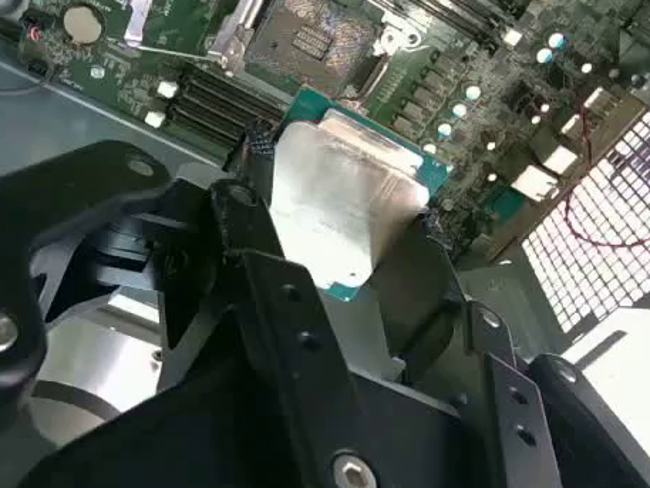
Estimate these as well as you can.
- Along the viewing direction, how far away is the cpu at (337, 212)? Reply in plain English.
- Seen from the camera, the cpu at (337, 212) lies at a depth of 14.9 cm.
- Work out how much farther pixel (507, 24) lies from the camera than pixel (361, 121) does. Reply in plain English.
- The depth of pixel (507, 24) minus the depth of pixel (361, 121) comes out to 14.4 cm.
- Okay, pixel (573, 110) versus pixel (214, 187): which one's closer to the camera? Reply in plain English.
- The nearer to the camera, of pixel (573, 110) and pixel (214, 187), is pixel (214, 187).
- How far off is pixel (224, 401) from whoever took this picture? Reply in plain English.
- In camera coordinates, pixel (224, 401) has a depth of 7.2 cm.
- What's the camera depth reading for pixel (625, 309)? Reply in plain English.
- Pixel (625, 309) sits 24.4 cm from the camera.
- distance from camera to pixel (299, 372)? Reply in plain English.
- The distance between the lens and pixel (299, 372) is 7.2 cm.
